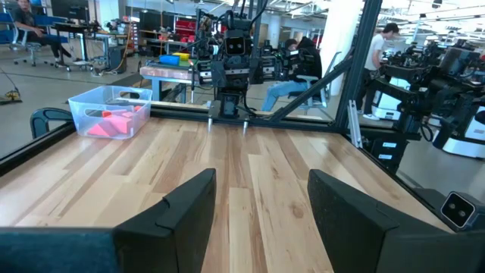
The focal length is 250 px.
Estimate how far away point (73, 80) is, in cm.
400.8
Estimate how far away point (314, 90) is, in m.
0.733
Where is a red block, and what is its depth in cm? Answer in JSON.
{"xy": [103, 129], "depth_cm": 55.6}
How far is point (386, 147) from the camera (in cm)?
80.7
